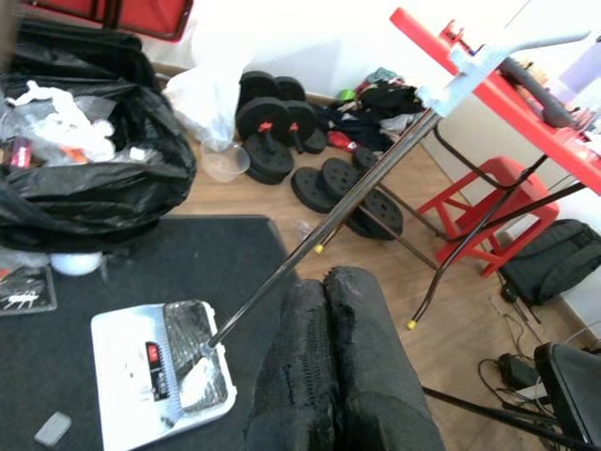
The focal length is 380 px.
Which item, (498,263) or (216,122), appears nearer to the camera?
(216,122)

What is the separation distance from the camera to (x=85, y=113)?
2.518 ft

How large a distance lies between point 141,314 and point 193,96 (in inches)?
27.45

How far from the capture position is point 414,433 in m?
0.06

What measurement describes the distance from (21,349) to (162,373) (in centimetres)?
24.1

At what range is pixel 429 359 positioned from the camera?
118.3 cm

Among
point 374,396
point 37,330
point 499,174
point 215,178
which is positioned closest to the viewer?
point 374,396

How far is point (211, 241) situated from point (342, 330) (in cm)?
96.0

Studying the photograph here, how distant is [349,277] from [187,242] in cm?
91.5

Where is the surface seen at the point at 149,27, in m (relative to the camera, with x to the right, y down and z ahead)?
(-0.452, -0.557, 1.080)

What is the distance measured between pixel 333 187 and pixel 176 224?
1.961ft

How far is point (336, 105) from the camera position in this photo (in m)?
1.77

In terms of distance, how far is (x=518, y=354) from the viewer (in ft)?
4.73

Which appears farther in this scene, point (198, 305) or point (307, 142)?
point (307, 142)

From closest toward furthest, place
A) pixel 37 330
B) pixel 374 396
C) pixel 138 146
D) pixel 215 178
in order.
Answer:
pixel 374 396 → pixel 37 330 → pixel 138 146 → pixel 215 178

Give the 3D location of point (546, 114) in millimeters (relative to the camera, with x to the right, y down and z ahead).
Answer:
(505, -226, 796)

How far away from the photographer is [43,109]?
2.410 feet

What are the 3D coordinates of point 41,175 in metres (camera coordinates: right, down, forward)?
(-0.455, -0.079, 0.643)

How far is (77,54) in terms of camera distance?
79.8cm

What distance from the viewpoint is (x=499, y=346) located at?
1.42 metres

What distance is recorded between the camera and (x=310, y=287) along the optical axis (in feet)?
0.31

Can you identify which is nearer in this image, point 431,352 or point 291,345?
point 291,345

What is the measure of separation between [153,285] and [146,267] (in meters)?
0.05
